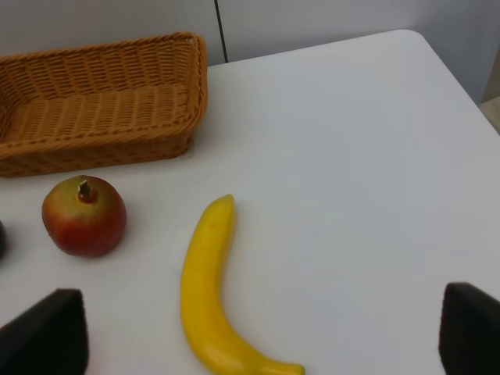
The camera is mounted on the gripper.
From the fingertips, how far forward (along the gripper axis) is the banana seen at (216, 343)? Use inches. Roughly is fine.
7 in.
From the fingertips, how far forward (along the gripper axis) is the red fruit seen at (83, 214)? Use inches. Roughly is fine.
11 in.
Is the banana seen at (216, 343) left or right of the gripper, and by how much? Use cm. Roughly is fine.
3 cm left.
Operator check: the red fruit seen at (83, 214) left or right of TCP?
Left.
